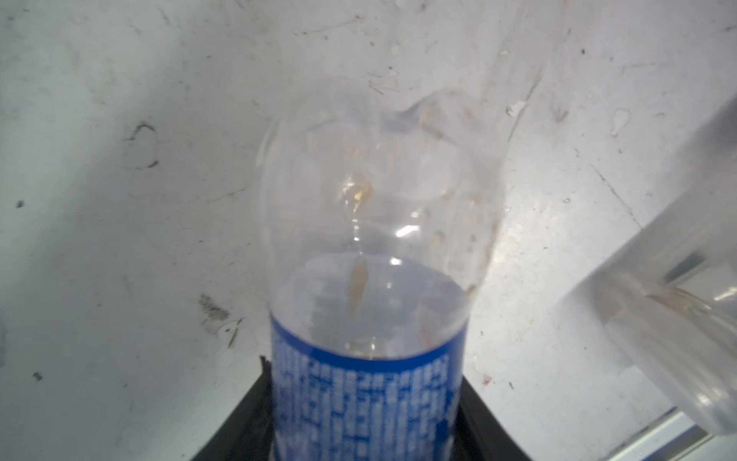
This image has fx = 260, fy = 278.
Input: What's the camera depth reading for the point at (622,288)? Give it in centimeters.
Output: 11.2 cm
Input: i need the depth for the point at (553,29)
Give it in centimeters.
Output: 10.4 cm
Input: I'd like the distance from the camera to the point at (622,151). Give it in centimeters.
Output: 10.6 cm
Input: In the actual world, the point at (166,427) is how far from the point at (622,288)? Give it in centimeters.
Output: 24.9 cm
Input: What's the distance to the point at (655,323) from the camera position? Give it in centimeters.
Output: 9.1 cm
